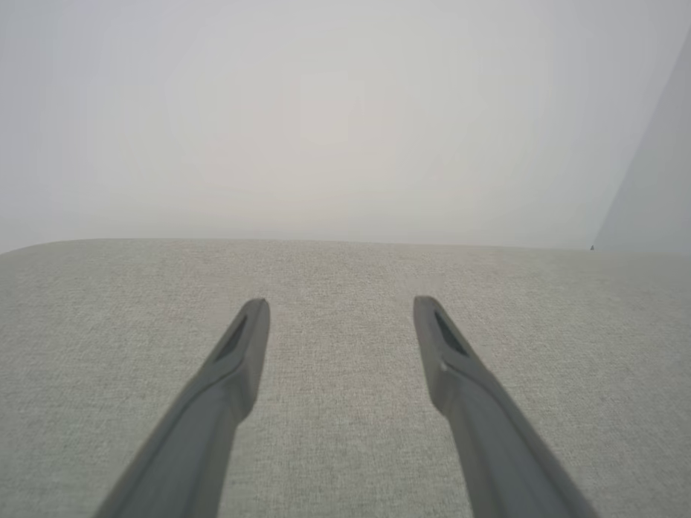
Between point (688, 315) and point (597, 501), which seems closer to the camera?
point (597, 501)

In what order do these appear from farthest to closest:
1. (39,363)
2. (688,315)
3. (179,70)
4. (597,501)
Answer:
1. (179,70)
2. (688,315)
3. (39,363)
4. (597,501)

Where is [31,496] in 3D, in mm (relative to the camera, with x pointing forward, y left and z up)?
(185, 165, -125)

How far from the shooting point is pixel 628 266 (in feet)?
1.418

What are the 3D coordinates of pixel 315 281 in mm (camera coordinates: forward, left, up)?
(362, 30, -21)

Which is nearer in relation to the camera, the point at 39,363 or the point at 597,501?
the point at 597,501

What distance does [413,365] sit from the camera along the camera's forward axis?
0.270 metres

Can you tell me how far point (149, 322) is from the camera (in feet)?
0.984

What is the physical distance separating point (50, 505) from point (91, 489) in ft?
0.062

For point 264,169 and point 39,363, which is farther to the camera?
point 264,169

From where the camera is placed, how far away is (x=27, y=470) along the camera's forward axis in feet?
0.642

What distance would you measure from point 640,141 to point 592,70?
0.192 m

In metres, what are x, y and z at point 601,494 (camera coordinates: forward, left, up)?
(0.202, -0.145, -0.134)

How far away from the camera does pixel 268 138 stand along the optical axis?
0.566 metres

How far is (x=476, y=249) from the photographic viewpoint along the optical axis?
1.484 ft

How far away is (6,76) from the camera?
0.476m

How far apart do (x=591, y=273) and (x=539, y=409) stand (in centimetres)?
23.9

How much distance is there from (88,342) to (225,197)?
0.367 metres

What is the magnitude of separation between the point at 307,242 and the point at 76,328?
0.802ft

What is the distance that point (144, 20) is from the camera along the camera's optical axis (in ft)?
1.517

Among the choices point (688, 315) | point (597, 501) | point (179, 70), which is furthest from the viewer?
point (179, 70)

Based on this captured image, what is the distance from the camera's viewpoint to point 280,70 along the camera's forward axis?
51.8 cm

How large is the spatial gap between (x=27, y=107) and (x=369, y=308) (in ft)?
1.902
